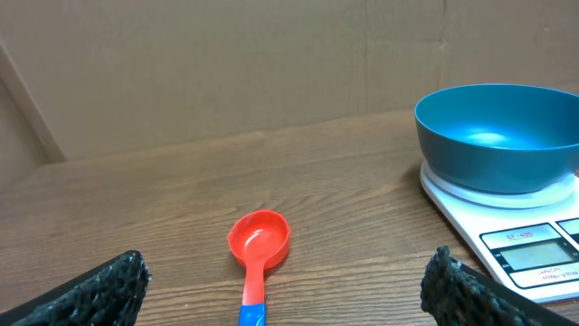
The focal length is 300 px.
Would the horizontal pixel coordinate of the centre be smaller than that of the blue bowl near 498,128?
yes
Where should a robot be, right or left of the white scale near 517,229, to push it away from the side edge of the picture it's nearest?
right
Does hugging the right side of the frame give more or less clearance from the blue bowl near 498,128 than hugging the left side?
less
